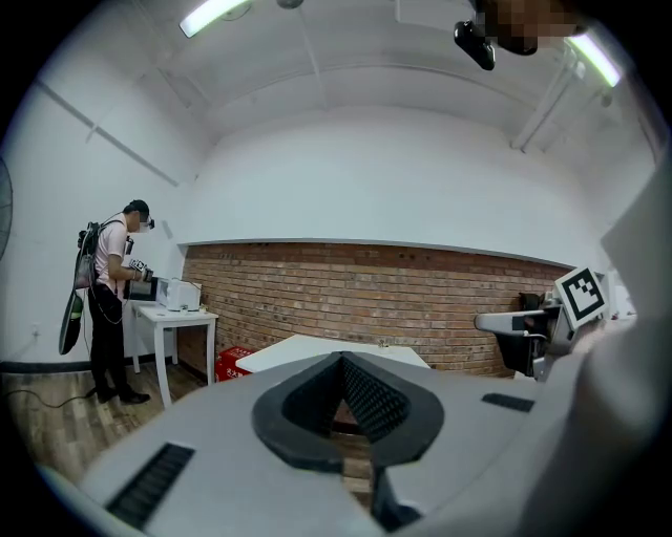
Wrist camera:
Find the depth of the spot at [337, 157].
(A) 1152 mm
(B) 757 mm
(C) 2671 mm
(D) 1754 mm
(A)
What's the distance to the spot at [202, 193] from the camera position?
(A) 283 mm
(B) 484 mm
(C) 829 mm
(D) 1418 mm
(D)
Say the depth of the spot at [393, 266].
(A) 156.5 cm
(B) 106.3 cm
(B)
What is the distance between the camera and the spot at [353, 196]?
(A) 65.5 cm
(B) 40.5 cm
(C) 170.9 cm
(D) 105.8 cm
(D)
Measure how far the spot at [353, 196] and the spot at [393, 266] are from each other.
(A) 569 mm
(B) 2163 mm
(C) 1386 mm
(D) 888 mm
(A)
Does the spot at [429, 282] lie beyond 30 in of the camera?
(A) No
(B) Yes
(B)
